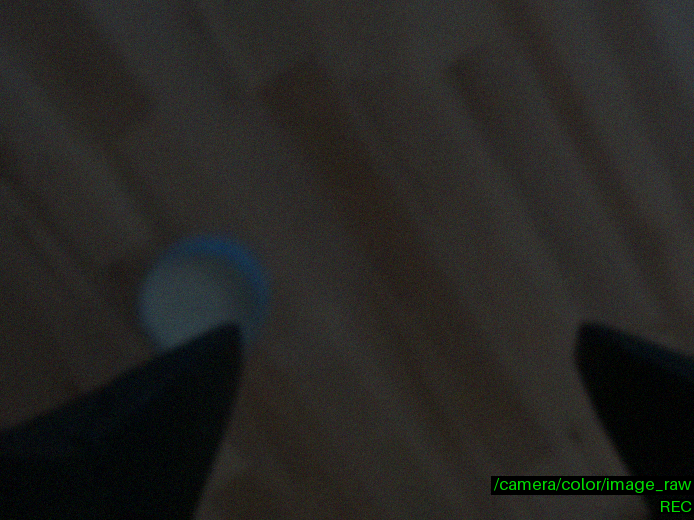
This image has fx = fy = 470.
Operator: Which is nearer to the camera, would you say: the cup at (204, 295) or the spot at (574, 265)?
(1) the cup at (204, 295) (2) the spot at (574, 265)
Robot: 1
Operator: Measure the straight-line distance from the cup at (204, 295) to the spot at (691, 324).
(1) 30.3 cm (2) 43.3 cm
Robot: 1
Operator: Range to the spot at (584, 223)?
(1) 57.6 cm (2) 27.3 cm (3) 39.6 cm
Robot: 2
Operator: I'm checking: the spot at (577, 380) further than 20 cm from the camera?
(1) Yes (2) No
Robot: 1
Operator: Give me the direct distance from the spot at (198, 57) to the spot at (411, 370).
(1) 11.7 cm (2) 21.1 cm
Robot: 2
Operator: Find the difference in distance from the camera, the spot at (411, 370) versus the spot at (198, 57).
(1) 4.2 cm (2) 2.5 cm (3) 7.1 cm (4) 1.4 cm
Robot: 1
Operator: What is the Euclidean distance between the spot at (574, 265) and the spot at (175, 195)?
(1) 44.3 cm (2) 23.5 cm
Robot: 2
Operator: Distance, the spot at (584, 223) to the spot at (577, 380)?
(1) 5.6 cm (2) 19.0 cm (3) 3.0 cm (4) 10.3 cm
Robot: 4
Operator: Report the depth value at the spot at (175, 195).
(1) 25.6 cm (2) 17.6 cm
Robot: 1
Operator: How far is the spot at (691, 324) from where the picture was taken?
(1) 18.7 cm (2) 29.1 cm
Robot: 2
